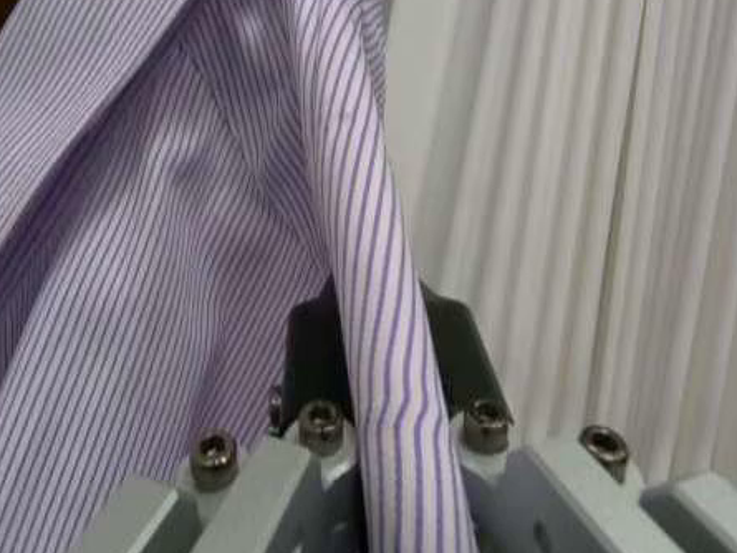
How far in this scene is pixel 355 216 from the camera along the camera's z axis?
0.371 feet

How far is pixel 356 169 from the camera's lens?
11.6 cm

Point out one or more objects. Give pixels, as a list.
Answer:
- shirt [123, 229]

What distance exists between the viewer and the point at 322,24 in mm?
131

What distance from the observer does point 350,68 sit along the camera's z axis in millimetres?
126
